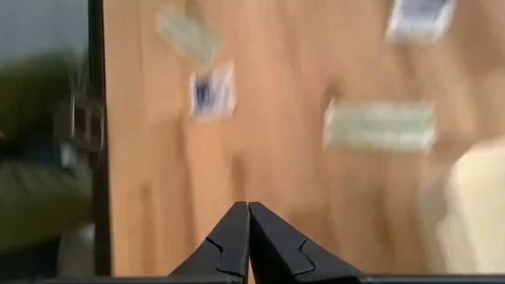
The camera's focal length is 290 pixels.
[request] Up or down, and how much, to bring the fingers in line with the blurred square in the wrist camera picture?
[reply] up: 0.018 m
[request] How deep is the strip relative to the fingertips, in the gripper's pointing direction?
[reply] approximately 0.167 m
[request] sideways offset the strip vs gripper
[reply] right: 0.134 m
[request] Does the blurred square lie on the left-hand or right-hand side of the gripper?
[reply] left
